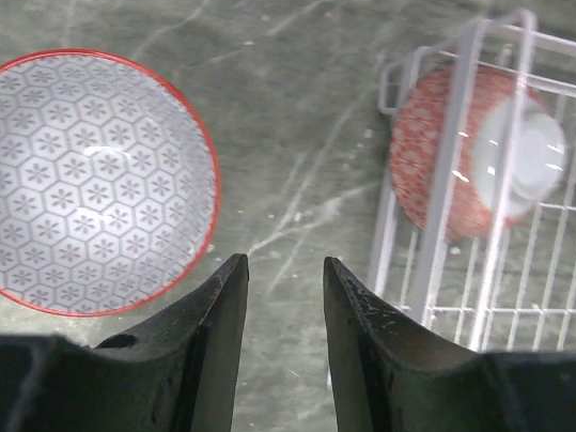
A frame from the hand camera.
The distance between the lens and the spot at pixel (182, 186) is 22 cm.
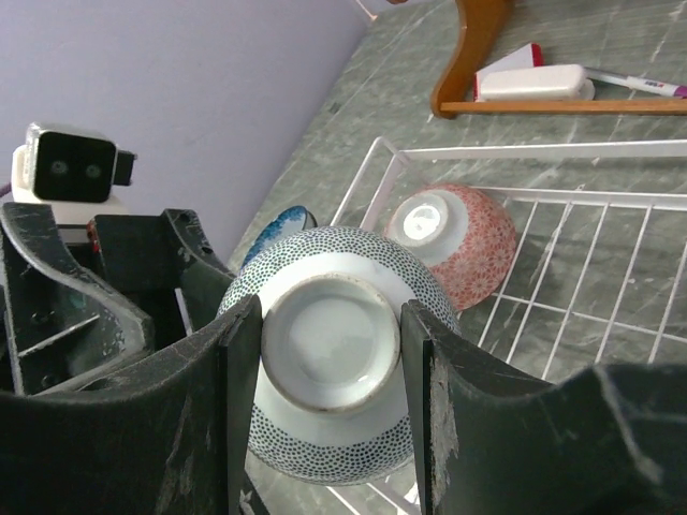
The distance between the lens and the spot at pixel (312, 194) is 65 cm.
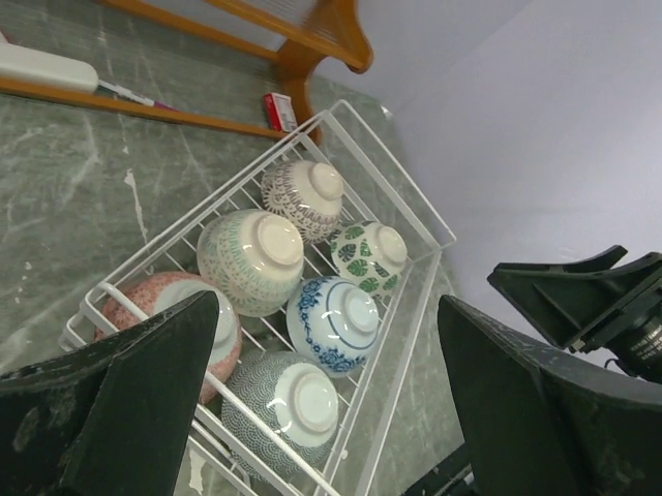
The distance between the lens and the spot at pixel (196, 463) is 35 cm.
